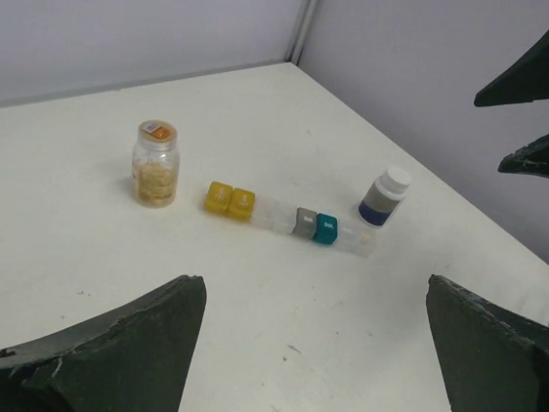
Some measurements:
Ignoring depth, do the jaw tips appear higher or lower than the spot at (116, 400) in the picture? higher
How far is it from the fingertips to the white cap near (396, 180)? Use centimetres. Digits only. 40.0
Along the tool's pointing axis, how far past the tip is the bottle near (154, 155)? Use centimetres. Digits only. 24.6
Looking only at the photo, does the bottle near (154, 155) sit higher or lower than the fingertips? higher
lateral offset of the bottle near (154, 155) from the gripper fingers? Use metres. left by 0.173
